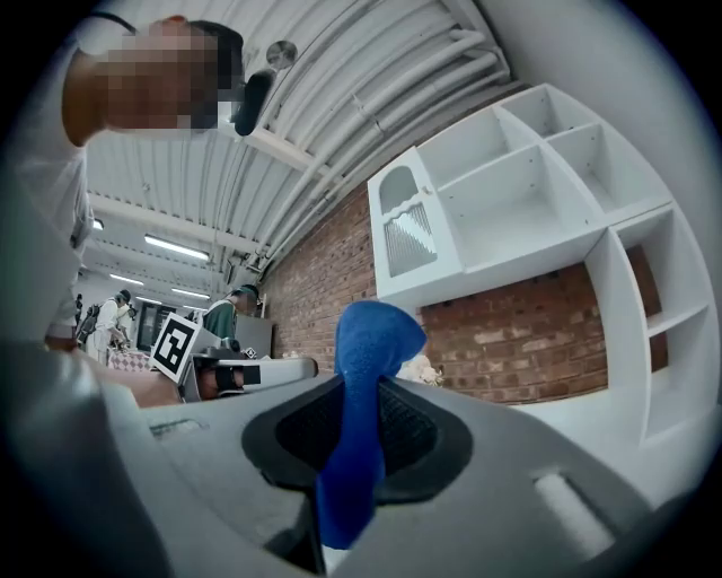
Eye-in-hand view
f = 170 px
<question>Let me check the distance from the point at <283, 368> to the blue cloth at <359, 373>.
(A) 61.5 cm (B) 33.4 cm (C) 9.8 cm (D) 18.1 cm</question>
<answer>(C) 9.8 cm</answer>
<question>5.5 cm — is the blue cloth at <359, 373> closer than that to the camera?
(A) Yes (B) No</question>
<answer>(B) No</answer>
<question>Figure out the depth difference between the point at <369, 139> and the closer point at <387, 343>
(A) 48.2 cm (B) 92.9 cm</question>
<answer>(B) 92.9 cm</answer>
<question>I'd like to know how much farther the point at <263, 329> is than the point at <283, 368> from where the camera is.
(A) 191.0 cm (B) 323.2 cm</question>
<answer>(A) 191.0 cm</answer>
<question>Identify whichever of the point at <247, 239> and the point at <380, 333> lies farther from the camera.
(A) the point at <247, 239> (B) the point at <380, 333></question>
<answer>(A) the point at <247, 239></answer>
